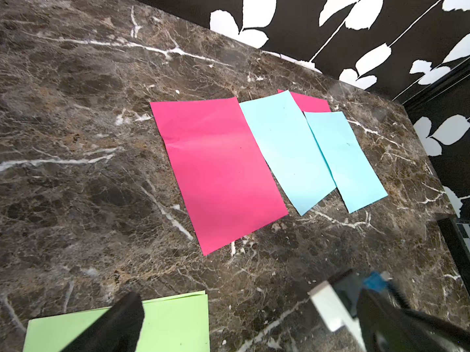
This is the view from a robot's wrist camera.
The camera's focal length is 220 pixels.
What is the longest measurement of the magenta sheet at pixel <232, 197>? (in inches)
8.1 in.
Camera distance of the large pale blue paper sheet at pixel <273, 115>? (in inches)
16.6 in.
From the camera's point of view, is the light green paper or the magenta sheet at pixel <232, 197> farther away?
The magenta sheet.
